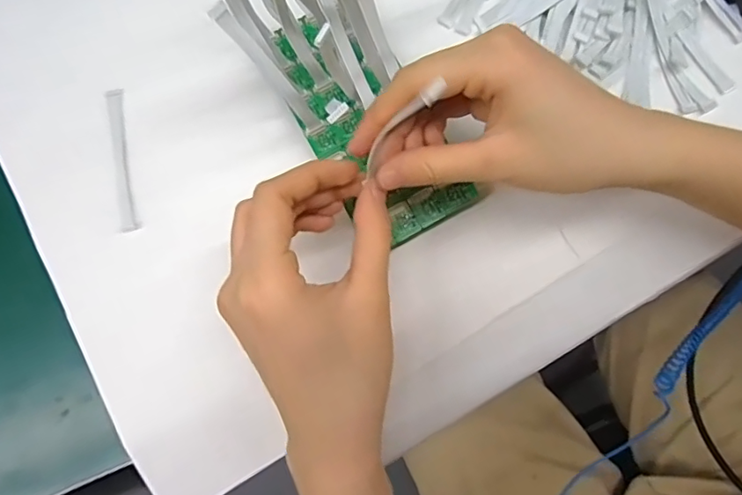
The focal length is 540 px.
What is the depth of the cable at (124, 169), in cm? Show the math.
Edge pixels: (113, 90), (131, 231)
Real size: about 8.7 cm
Size in pixels = sqrt((131 - 113)^2 + (231 - 90)^2) = 142 px
Distance = focal length * real size / size in pixels = 540 * 8.7 / 142 = 33.1 cm
